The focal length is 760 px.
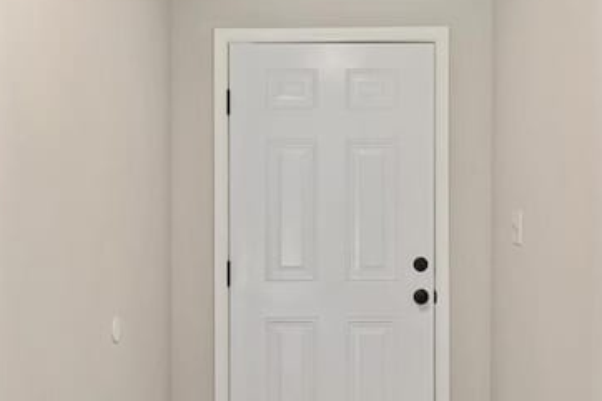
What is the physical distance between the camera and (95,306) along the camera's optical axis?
7.84 ft

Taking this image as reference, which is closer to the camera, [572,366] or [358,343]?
[572,366]

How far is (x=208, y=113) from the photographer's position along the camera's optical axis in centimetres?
343

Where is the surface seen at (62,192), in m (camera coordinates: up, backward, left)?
(0.02, -2.11, 0.65)

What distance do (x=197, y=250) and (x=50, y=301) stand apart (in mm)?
1430

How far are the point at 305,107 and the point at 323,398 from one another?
1304 millimetres

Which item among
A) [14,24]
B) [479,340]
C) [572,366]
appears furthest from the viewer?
[479,340]

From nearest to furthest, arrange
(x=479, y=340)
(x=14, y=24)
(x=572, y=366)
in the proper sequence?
(x=14, y=24) → (x=572, y=366) → (x=479, y=340)

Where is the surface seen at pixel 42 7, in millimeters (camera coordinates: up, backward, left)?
(491, -1989, 659)

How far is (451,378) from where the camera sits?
3372mm

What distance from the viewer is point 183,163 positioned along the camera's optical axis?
11.3ft

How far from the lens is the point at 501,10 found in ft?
10.6

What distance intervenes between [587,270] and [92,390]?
4.94ft

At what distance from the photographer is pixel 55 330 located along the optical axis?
6.76ft

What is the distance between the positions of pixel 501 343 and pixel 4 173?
2.16 metres

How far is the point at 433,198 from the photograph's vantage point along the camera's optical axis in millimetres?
3373

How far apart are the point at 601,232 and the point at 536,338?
0.77 metres

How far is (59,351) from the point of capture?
2.08 m

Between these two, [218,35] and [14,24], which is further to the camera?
[218,35]

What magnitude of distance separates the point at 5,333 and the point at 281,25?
2.08 meters

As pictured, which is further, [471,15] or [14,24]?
[471,15]

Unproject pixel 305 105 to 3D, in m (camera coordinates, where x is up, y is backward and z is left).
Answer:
(0.42, -3.41, -0.02)

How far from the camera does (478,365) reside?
337 centimetres
